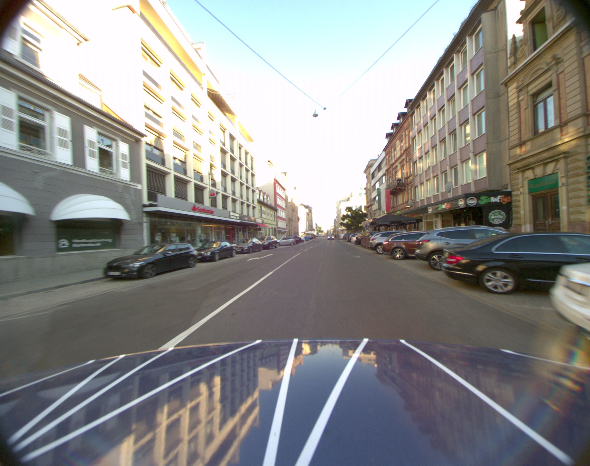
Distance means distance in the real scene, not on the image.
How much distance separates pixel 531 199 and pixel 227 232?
31769mm

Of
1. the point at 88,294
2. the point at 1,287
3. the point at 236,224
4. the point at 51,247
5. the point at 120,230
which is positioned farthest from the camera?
the point at 236,224

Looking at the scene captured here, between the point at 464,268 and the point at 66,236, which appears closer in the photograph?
the point at 464,268

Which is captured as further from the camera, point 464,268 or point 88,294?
point 88,294

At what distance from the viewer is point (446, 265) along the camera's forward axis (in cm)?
548

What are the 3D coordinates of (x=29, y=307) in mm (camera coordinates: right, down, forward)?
(-7257, 1978, 5645)

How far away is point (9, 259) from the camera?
28.6ft

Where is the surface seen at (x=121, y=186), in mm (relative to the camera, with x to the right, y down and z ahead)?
(-10459, -2941, 12428)

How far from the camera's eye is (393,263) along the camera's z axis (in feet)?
35.8

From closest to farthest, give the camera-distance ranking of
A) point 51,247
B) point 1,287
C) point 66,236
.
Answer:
point 1,287, point 51,247, point 66,236

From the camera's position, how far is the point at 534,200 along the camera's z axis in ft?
36.6

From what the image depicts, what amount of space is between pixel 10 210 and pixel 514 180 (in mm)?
23200

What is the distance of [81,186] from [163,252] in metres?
5.61

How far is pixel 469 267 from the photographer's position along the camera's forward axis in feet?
16.6

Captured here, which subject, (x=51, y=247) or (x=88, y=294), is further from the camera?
(x=51, y=247)

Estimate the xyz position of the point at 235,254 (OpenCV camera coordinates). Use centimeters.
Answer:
(-485, 153, 1646)

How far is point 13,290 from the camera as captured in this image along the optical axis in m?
7.08

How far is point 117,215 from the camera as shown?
421 inches

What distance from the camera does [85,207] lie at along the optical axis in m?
9.69

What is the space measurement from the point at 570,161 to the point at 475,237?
7.13 meters

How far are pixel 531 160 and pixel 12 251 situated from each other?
2501 cm

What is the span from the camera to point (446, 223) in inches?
797

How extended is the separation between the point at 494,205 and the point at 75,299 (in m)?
20.2
